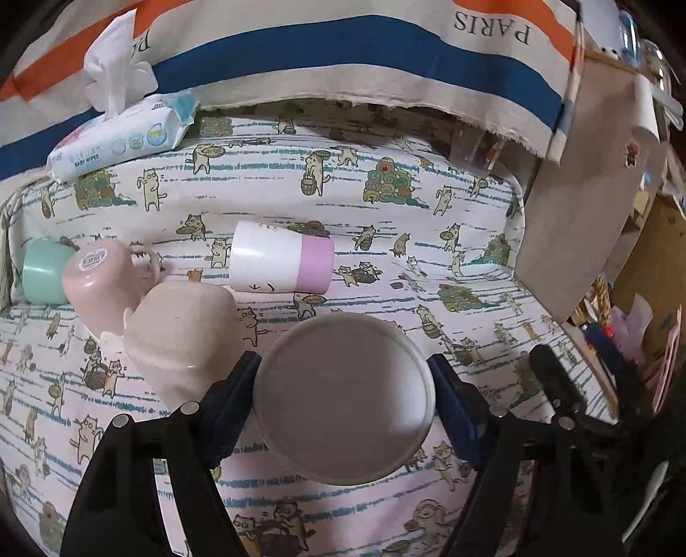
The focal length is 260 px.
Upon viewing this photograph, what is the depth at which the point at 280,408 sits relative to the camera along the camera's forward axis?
90 millimetres

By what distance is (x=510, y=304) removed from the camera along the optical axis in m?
0.36

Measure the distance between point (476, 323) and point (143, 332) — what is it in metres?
0.35

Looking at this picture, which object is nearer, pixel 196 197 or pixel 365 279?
pixel 196 197

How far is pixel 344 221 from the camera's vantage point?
1.114 feet

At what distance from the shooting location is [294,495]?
5.62 inches

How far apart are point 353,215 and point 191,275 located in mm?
222

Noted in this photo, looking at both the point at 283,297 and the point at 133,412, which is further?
the point at 283,297

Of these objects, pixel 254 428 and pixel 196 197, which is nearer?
pixel 254 428

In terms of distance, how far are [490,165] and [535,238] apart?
0.572ft

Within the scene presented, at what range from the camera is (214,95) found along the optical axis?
0.25m

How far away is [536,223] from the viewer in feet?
1.26

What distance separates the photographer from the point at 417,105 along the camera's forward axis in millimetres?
273

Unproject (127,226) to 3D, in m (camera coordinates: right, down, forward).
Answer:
(-0.266, -0.075, 0.242)

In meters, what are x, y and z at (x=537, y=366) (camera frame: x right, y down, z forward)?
(0.115, 0.047, 0.119)

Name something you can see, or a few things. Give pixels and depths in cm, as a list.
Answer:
- cat-print cloth (386,240): 39.5 cm
- white cup (343,398): 9.3 cm

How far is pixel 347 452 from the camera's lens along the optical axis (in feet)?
0.28

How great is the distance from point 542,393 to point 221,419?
0.34 meters
